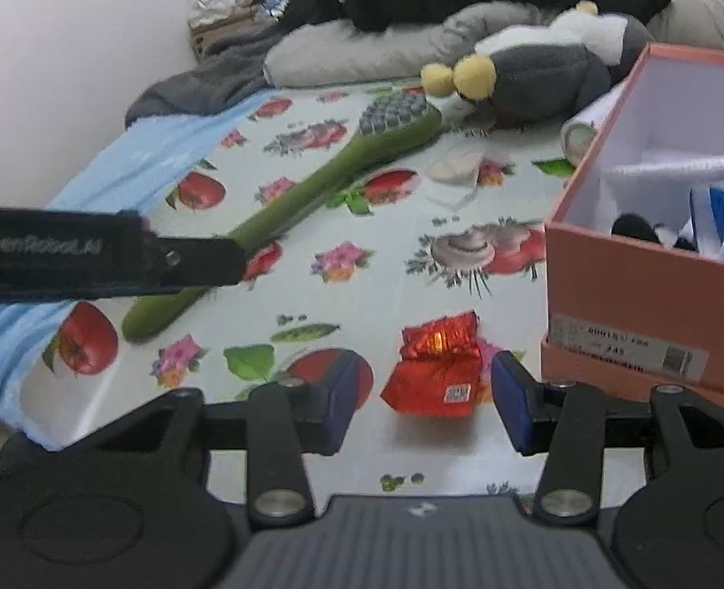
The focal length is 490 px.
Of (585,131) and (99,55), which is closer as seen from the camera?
(585,131)

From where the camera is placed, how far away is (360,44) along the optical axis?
0.82 metres

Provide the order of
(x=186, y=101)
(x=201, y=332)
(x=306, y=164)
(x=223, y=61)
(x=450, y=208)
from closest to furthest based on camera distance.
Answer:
(x=201, y=332)
(x=450, y=208)
(x=306, y=164)
(x=186, y=101)
(x=223, y=61)

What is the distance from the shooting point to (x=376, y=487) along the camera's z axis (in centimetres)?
28.2

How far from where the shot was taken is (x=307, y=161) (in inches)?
24.69

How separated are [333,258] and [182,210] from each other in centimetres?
23.4

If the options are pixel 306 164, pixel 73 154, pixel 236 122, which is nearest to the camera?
pixel 306 164

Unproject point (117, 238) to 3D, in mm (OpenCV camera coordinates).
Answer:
(-70, -14, 126)

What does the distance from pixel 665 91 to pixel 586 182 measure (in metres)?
0.27

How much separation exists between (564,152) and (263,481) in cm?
49.5

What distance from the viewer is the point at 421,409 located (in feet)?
0.94

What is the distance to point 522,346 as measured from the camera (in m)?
0.33

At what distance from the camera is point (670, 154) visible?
17.17 inches

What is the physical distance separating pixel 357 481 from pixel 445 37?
69.6 centimetres

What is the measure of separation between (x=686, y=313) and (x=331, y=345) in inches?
10.08

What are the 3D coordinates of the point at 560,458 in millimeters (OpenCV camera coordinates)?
(32, 28, 73)

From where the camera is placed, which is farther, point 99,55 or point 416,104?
point 99,55

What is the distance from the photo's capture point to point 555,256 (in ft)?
0.76

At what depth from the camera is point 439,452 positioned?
28.8cm

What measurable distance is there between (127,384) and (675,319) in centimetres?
42.1

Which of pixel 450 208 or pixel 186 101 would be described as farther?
pixel 186 101

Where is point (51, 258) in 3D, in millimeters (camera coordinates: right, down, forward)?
(-83, -7, 111)

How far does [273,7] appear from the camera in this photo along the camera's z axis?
1664 mm
